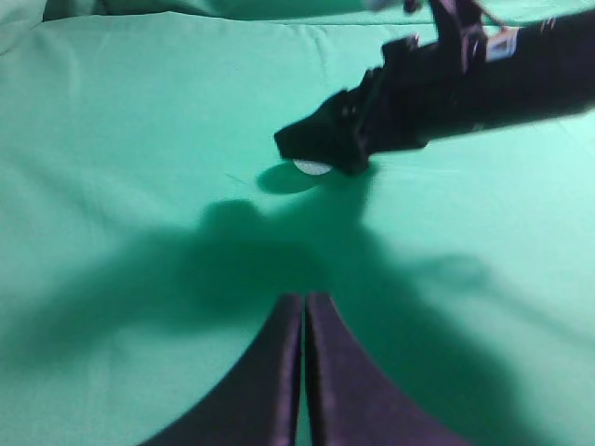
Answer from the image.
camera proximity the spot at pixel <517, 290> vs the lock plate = Not visible.
